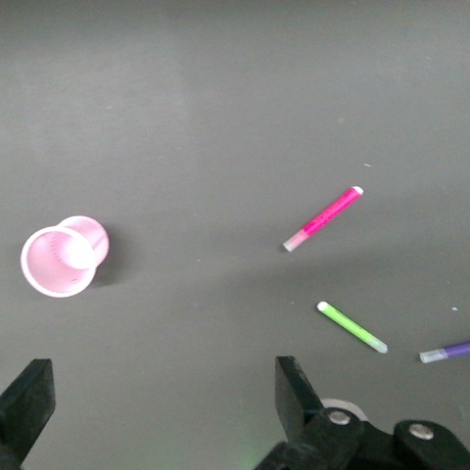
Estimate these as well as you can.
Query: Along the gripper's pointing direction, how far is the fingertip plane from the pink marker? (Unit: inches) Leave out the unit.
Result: 15.4
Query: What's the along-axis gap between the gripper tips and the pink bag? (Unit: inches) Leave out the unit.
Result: No pink bag in this image
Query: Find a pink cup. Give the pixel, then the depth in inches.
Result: 61,259, 21.9 inches
